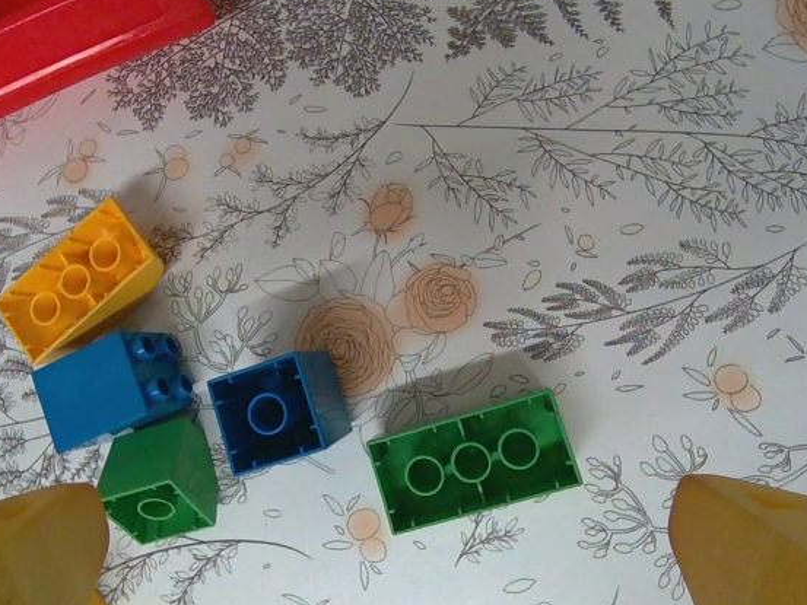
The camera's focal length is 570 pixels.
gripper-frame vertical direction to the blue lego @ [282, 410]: Down.
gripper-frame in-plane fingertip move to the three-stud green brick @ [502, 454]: 38 millimeters to the right and 53 millimeters down.
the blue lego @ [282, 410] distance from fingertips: 99 millimeters.
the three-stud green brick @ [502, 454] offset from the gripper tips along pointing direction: 75 millimeters.
